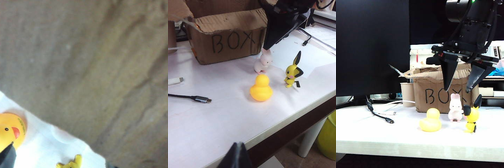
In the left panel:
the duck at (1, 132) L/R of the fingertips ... left
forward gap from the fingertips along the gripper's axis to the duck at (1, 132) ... 1.6 inches
